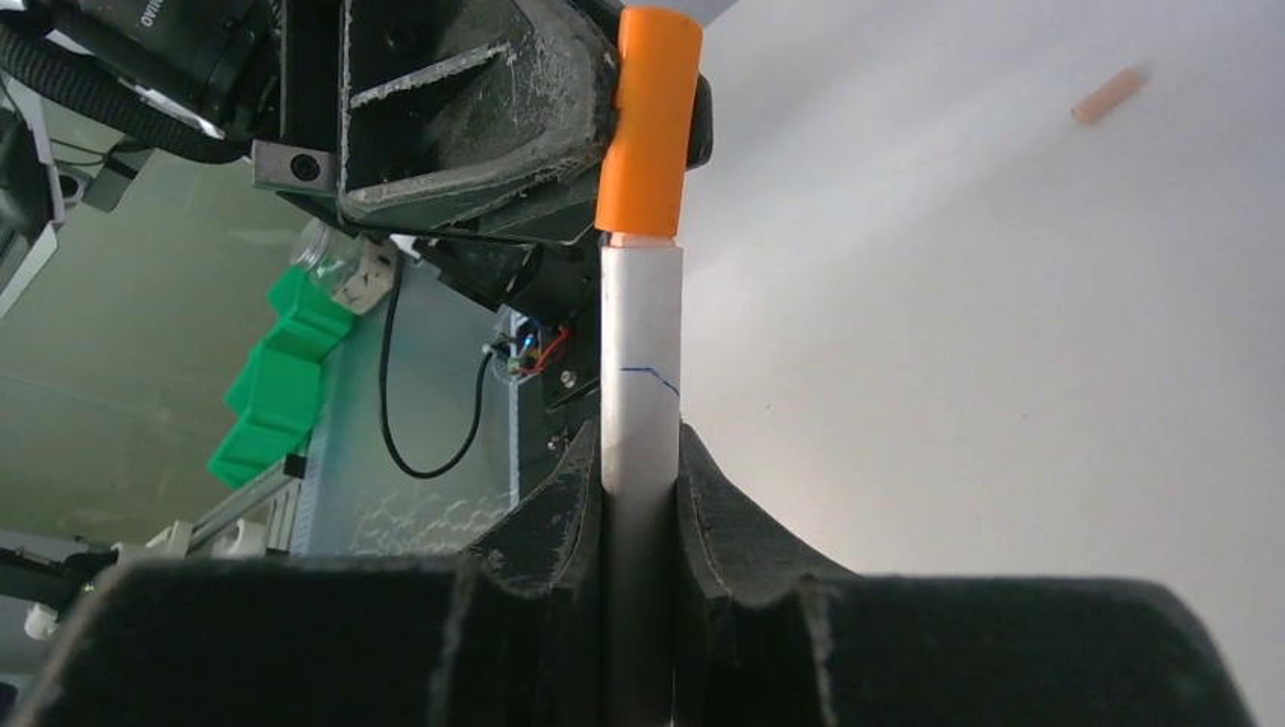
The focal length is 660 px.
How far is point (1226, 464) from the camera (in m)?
0.26
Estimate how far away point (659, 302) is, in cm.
9.8
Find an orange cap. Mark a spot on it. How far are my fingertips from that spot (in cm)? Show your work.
Where the fingertips would meet: at (640, 437), depth ≈ 14.9 cm
Orange cap: at (644, 165), depth ≈ 9.3 cm
Forward = object depth − fingertip depth = 9.3 − 14.9 = -5.6 cm
Right of the fingertips ≈ 0.1 cm
Down from the fingertips ≈ -4.5 cm
Straight-line distance = √(forward² + right² + down²) = √((-5.6)² + 0.1² + (-4.5)²) = 7.2 cm
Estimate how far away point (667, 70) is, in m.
0.09
